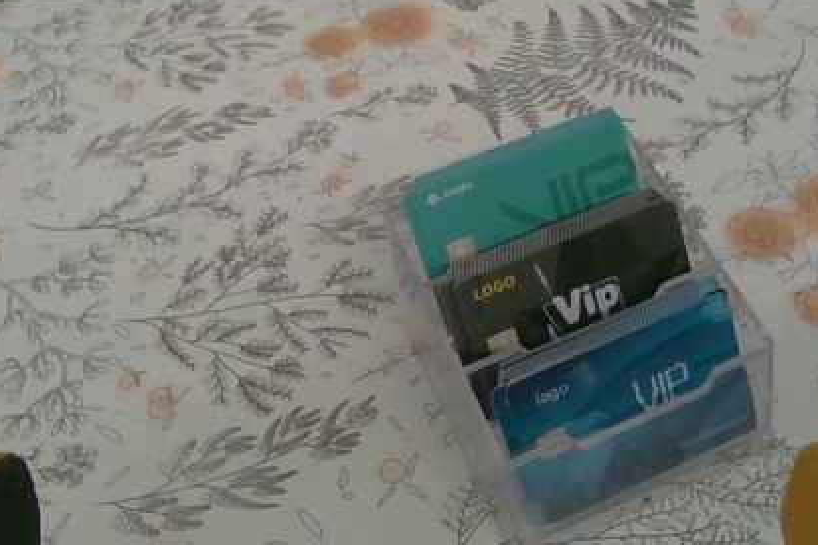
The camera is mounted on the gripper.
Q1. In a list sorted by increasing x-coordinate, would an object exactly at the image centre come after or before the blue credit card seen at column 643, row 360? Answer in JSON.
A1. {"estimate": "before"}

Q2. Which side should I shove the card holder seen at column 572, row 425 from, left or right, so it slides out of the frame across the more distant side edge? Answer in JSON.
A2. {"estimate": "right"}

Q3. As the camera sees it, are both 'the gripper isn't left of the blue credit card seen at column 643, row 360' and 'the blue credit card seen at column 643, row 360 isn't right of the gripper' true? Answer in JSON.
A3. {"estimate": "no"}

